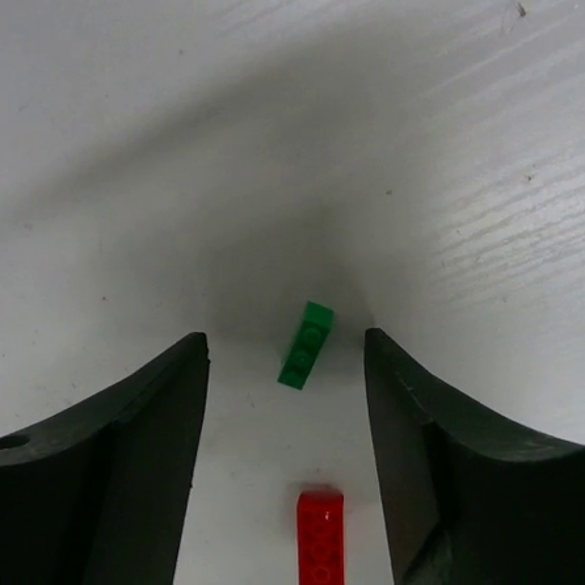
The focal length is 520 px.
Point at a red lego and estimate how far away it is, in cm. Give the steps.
Location: (318, 509)
Endpoints: (298, 537), (343, 536)
Size in pixels = sqrt((343 - 298)^2 + (537 - 536)^2) = 45 px
True size ≈ 1.5 cm
Distance = focal length * true size / size in pixels = 520 * 1.5 / 45 = 17.3 cm
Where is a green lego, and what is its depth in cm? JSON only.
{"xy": [318, 322], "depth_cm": 14.5}
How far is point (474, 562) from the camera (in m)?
0.060
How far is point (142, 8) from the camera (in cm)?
11.7
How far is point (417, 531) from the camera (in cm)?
7.8
